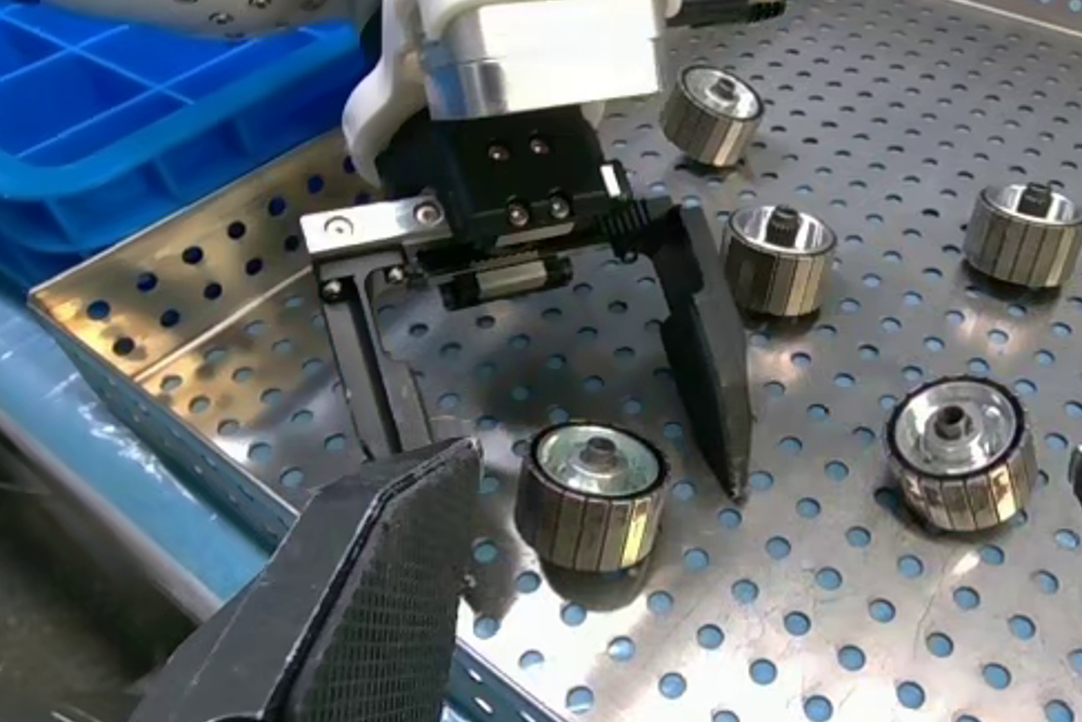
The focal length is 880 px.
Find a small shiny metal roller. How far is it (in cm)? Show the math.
Pixel: (592, 478)
Opposite edges: (578, 570), (602, 426)
Apparent size = √((602 − 578)² + (570 − 426)²) = 146 px
Real size ≈ 3.8 cm
Depth = focal length × real size / apparent size = 880 × 3.8 / 146 = 22.9 cm
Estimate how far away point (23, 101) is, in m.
0.346
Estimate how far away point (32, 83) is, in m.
0.351
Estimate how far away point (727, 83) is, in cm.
33.0
